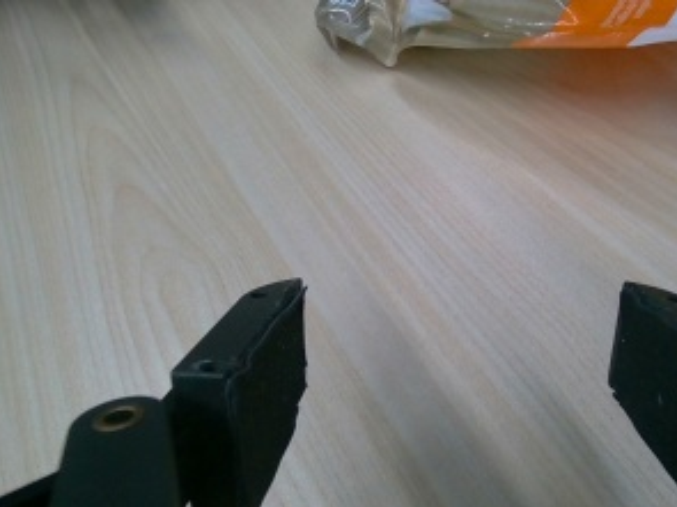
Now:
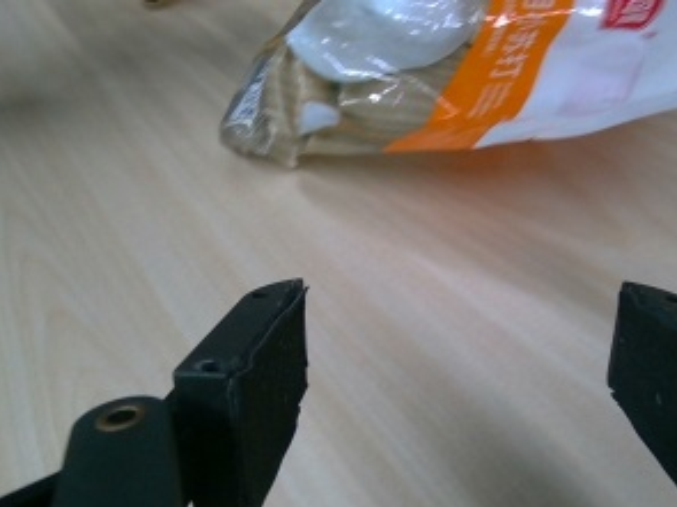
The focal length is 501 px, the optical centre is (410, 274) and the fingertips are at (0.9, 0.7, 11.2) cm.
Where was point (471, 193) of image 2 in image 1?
[588, 112]
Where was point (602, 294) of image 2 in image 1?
out of view
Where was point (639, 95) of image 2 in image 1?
out of view
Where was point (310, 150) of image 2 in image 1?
[421, 42]
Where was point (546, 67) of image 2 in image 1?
out of view
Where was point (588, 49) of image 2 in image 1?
out of view
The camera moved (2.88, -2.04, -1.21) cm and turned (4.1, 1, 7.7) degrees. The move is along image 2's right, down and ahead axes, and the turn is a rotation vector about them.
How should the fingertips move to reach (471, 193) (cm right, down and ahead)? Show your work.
Match in image 1: (588, 112)
Lens distortion: small
Without the rotation = (588, 112) rotated by (-4.1, -1, -7.7) degrees = (554, 130)
Parallax in x = 554 − 471 = 83 px
Pixels from centre = 554 − 410 = 144 px
Depth = (focal length × move right − pixels from centre × move ahead) ÷ parallax = (501 × 2.88 − 144 × (-1.21)) ÷ 83 = (1442.88 − (-174.24)) ÷ 83 = 1617.12 ÷ 83 = 19.5 cm
Right of the camera = (x − centre x) × depth ÷ focal length = (471 − 410) × 19.5 ÷ 501 = 2.4 cm
Down from the camera = (y − centre y) × depth ÷ focal length = (193 − 274) × 19.5 ÷ 501 = -3.2 cm
Offset = (right, down, depth) − fingertips = (2.4, -3.2, 19.5) − (0.9, 0.7, 11.2) = (1.5, -3.9, 8.3) cm
Between the fingers? no
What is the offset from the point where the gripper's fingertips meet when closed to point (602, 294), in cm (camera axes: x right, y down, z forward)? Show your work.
Match in image 1: out of view, so can't triangulate
Depth ≈ 15.7 cm
Right of the camera = (x − centre x) × depth ÷ focal length = (602 − 410) × 15.7 ÷ 501 = 6.0 cm
Down from the camera = (y − centre y) × depth ÷ focal length = (294 − 274) × 15.7 ÷ 501 = 0.6 cm
Offset = (right, down, depth) − fingertips = (6.0, 0.6, 15.7) − (0.9, 0.7, 11.2) = (5.1, -0.1, 4.5) cm
Between the fingers? no
